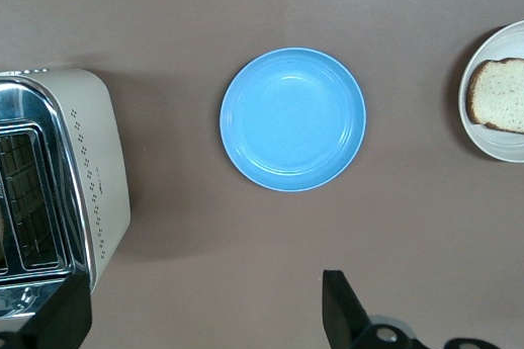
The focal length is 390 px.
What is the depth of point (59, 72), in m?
0.440
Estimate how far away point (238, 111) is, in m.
0.540
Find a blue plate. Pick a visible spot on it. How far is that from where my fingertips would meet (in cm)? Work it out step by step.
Where the fingertips would meet: at (209, 278), depth: about 16.4 cm
Blue plate: at (292, 118), depth: about 54.8 cm
Forward = object depth - fingertip depth = 54.8 - 16.4 = 38.4 cm
Right of the fingertips: about 9.2 cm
Down from the fingertips: about -7.9 cm
Total distance = sqrt(forward^2 + right^2 + down^2) = sqrt(38.4^2 + 9.2^2 + (-7.9)^2) = 40.3 cm
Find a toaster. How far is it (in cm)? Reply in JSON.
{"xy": [38, 128], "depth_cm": 36.5}
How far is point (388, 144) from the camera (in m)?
0.568
